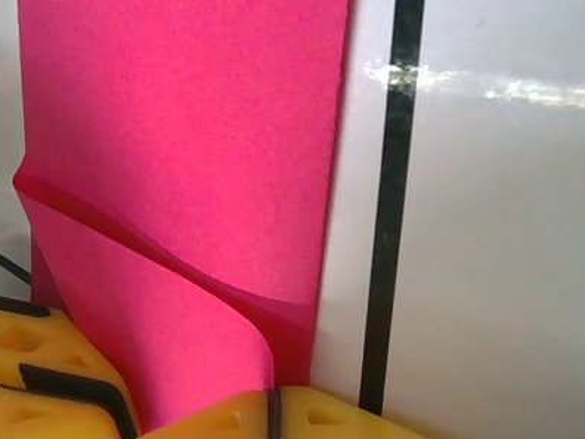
Q1. Out of the paper at column 188, row 68 and point column 501, row 219, which is closer in?
1. the paper at column 188, row 68
2. point column 501, row 219
A1. 2

Q2. How far away from the viewer does point column 129, row 340 sit?
1. 120 mm
2. 248 mm
A2. 1

Q3. Check: point column 570, row 231 nearer than 90 mm to camera?
1. Yes
2. No
A3. 1

Q4. Please compute the straight-line distance between the paper at column 188, row 68 and point column 570, row 231.
1. 63 mm
2. 124 mm
A4. 1

Q5. Estimate depth: point column 483, row 327.
1. 36 mm
2. 71 mm
A5. 2

Q6. Quick one: how much further out is point column 248, row 314 than point column 204, row 435?
1. 22 mm
2. 38 mm
A6. 1

Q7. the camera and point column 170, row 25 less than 50 mm apart?
1. Yes
2. No
A7. 2

